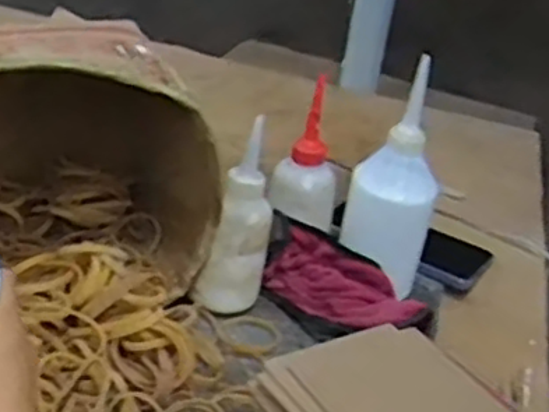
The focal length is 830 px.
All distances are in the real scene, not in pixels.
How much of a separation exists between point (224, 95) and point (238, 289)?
505 mm

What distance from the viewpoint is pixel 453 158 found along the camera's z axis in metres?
1.100

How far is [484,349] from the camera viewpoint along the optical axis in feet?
2.391

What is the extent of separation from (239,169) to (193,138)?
6.5 centimetres

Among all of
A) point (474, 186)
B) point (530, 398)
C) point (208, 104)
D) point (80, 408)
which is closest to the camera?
point (80, 408)

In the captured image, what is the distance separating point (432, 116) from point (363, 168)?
0.556 metres

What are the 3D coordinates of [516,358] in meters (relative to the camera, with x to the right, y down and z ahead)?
(0.207, 0.131, 0.717)

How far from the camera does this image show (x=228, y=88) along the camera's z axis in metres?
1.139

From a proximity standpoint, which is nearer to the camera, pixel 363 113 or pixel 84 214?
pixel 84 214

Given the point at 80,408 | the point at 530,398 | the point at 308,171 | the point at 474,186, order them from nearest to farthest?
the point at 80,408
the point at 530,398
the point at 308,171
the point at 474,186

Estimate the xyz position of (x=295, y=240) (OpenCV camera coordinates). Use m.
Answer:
(0.018, 0.031, 0.725)

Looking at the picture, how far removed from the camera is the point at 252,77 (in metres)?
1.132

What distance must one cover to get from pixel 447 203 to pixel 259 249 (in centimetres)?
34.7

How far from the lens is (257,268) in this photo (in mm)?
675

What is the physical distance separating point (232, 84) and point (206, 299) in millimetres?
523

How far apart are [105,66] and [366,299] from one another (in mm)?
279

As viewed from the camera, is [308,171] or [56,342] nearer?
[56,342]

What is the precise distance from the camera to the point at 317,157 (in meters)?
0.710

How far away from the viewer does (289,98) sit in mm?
1136

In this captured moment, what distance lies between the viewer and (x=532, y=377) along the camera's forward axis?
68.4 cm

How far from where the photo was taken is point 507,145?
111.2 cm

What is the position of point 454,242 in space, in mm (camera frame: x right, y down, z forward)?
(179, 36, 831)

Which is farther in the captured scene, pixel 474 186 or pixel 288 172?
pixel 474 186
